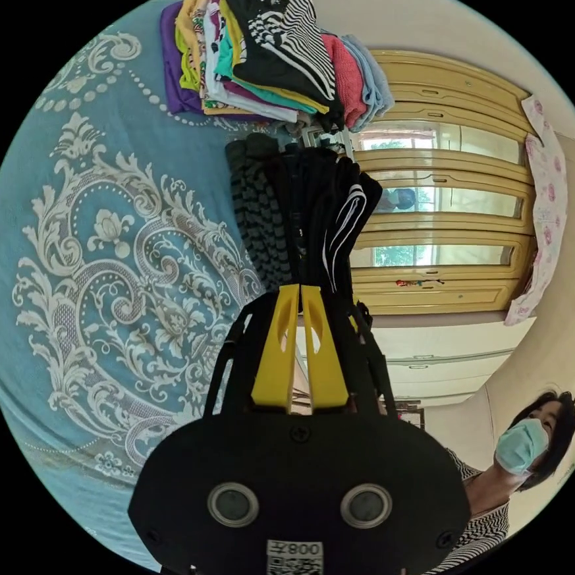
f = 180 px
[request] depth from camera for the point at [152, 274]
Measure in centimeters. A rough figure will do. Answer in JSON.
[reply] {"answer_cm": 17}
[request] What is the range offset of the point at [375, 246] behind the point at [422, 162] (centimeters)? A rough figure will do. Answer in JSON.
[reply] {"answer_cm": 37}
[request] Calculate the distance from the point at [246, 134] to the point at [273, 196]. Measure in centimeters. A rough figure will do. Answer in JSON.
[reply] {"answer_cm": 20}
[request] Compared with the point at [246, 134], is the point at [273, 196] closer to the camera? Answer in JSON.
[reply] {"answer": true}
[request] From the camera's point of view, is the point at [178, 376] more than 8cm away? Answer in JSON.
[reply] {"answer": true}
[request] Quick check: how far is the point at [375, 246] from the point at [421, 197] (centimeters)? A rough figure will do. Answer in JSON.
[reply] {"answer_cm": 38}
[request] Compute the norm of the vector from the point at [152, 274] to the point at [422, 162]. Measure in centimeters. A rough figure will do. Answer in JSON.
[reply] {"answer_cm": 105}
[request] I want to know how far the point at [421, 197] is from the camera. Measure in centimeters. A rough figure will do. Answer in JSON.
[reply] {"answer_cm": 72}
